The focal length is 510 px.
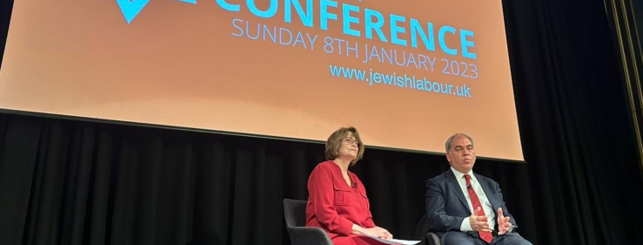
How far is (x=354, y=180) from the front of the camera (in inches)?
103

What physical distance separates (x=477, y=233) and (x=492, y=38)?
1826mm

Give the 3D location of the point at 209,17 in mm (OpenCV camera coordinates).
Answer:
(-618, -575, 2820)

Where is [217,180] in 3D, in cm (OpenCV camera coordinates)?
(-57, 32, 282)

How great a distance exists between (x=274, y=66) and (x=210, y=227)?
3.13 feet

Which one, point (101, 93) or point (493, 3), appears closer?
point (101, 93)

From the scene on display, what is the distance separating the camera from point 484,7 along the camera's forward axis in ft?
12.8

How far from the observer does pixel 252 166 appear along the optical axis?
2.98 m

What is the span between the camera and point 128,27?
262cm

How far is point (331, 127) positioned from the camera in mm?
2974

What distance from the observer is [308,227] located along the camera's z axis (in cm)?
216

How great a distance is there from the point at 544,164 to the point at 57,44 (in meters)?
3.26

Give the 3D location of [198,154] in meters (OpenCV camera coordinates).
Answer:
(-0.70, 0.18, 2.90)

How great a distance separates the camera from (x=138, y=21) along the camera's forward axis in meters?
2.64

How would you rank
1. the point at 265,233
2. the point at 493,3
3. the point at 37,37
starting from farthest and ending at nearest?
the point at 493,3 → the point at 265,233 → the point at 37,37

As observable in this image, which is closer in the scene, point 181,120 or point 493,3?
point 181,120

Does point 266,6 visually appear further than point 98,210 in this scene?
Yes

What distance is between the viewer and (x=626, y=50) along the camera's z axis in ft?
13.7

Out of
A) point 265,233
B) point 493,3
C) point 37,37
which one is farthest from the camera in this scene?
point 493,3

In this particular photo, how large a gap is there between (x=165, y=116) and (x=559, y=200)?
2892 mm

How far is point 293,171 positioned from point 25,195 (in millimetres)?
1388

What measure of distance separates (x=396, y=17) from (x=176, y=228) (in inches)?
76.4

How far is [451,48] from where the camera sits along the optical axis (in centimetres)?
358
